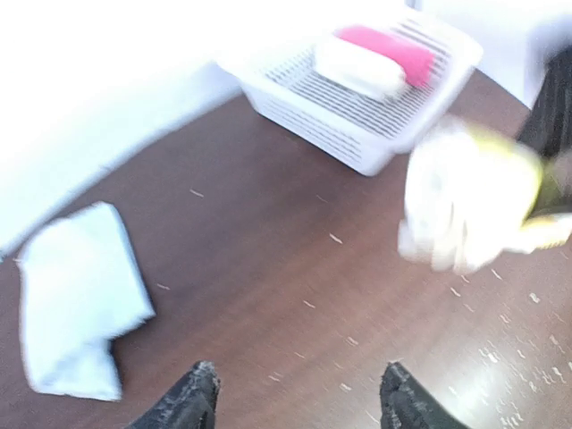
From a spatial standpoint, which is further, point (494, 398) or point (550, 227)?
point (494, 398)

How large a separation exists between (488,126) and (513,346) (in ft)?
1.154

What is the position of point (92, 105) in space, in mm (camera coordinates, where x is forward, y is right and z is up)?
(328, -276, 163)

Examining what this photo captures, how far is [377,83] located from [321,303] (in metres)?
0.322

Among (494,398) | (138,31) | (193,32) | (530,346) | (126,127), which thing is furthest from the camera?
(126,127)

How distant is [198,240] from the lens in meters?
0.335

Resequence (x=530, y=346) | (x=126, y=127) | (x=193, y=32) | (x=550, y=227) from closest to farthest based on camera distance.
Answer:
1. (x=550, y=227)
2. (x=530, y=346)
3. (x=193, y=32)
4. (x=126, y=127)

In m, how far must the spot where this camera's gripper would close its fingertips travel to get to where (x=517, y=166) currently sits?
0.141

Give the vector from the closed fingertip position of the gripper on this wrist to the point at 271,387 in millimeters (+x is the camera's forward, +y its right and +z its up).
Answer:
(169, -23, -106)

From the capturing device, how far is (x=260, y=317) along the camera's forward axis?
295 mm

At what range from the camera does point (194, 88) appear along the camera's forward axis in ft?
1.405

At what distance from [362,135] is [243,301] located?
0.203 meters

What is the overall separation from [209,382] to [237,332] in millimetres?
206

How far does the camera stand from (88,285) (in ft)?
0.904

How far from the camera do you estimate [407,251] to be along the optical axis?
12.76 inches

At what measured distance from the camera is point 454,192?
4.37 inches

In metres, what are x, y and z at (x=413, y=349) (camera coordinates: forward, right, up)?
(0.275, 0.123, -0.129)

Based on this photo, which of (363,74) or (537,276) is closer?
(537,276)

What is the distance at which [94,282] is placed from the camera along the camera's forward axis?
278 mm

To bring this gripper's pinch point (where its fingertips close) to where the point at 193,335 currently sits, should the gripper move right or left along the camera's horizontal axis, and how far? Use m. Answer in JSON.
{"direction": "left", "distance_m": 0.105}

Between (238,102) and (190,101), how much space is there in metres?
0.080

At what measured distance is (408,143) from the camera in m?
0.263

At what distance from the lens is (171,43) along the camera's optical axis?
0.343 meters

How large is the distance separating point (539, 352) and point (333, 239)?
0.298 meters

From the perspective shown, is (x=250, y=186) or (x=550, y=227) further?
(x=250, y=186)

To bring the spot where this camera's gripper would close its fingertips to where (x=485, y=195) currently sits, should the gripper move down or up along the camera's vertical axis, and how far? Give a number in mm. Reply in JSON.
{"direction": "up", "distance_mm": 65}

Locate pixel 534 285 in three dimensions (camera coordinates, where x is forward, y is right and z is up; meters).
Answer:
(0.296, 0.308, -0.079)
